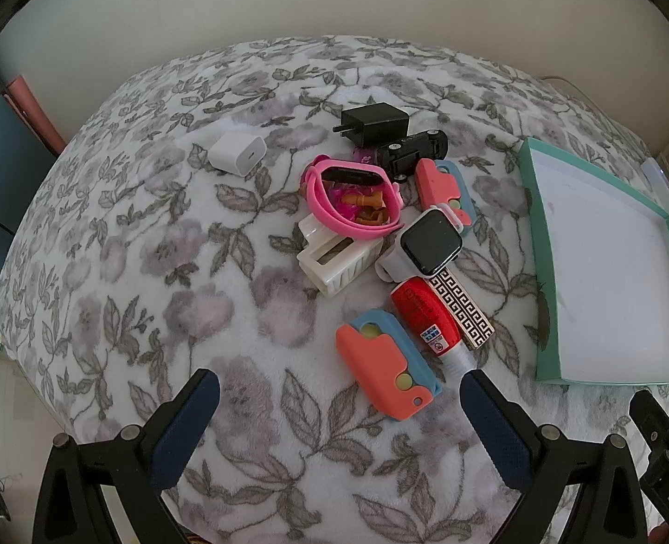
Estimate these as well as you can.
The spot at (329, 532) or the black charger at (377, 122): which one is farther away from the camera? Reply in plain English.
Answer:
I'd go with the black charger at (377, 122).
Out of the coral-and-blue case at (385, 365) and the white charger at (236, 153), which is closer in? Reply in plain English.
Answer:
The coral-and-blue case is the nearer one.
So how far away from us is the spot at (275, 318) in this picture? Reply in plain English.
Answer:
19 cm or so.
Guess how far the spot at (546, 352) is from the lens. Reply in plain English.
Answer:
Roughly 15 cm.
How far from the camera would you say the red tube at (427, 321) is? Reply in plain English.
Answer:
I'd estimate 17 cm.
